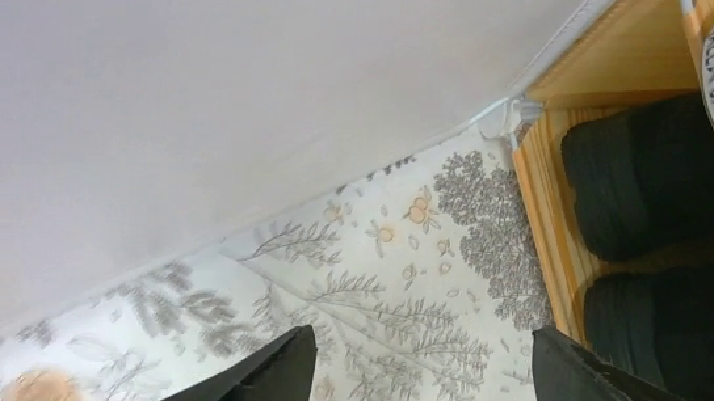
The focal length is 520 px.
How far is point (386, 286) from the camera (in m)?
0.299
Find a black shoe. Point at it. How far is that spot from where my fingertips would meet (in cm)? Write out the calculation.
Where the fingertips would meet: pixel (422, 337), depth ≈ 14.9 cm
Black shoe: pixel (643, 165), depth ≈ 27.8 cm
Ahead = object depth - fingertip depth = 27.8 - 14.9 = 12.9 cm
Right of the fingertips ≈ 12.0 cm
Down from the fingertips ≈ -7.7 cm
Straight-line distance = √(ahead² + right² + down²) = √(12.9² + 12.0² + (-7.7)²) = 19.2 cm
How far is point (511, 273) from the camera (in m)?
0.326
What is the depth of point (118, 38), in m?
0.099
